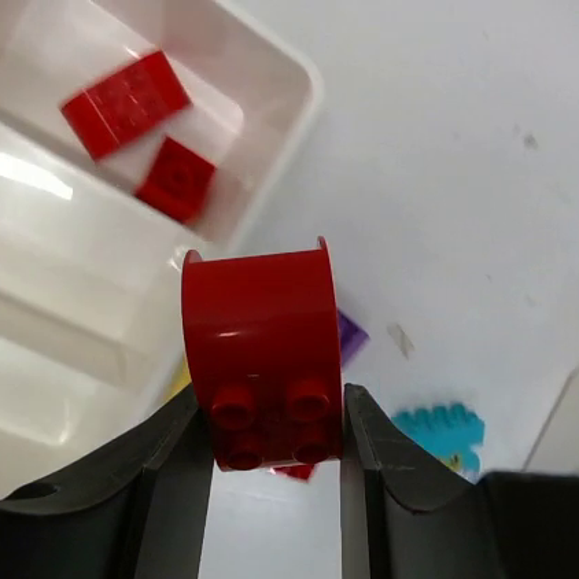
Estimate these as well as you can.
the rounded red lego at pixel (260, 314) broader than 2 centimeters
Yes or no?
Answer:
yes
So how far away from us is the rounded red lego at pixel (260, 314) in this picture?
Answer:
11.5 centimeters
